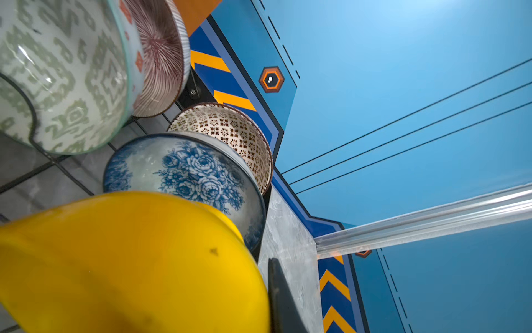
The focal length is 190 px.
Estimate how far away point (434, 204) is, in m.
0.439
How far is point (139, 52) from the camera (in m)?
0.110
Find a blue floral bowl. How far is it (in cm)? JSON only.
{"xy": [187, 170], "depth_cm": 17.0}
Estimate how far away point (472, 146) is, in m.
0.354
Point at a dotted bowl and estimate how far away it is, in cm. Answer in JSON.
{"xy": [230, 130], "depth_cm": 18.3}
